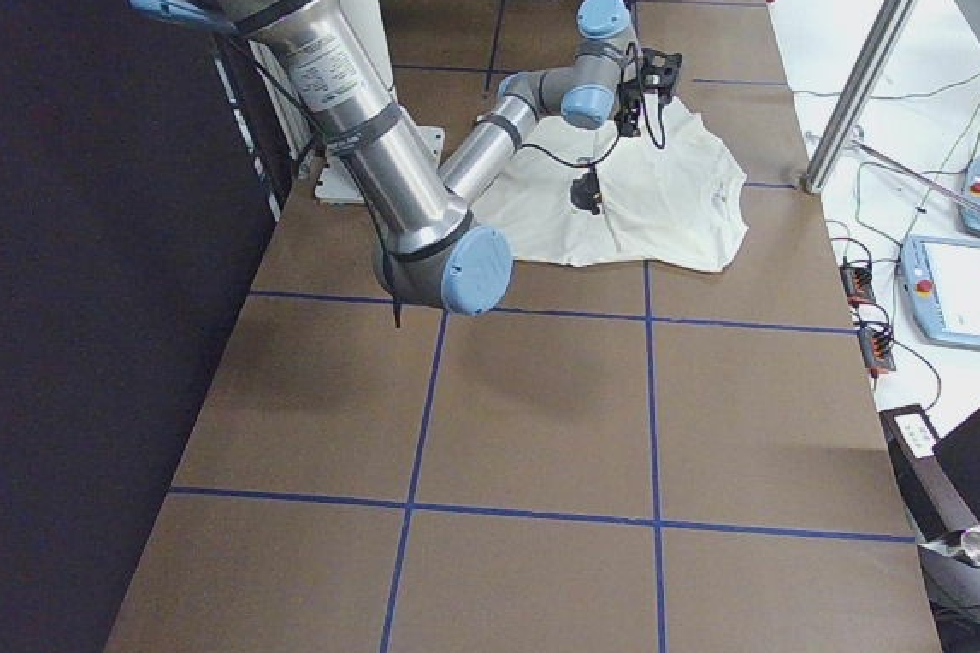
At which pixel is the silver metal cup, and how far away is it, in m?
(974, 546), 1.067 m
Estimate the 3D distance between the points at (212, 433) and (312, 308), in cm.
29.5
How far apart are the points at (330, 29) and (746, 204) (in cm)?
105.3
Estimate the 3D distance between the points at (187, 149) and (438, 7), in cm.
110.5
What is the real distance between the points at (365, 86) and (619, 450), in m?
0.70
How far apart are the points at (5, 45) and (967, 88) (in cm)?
222.5
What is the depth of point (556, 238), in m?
1.35
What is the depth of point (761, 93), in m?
1.66
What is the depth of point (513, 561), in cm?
97.1
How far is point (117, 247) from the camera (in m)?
0.92
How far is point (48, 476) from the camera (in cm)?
82.5
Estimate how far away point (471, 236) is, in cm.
76.9
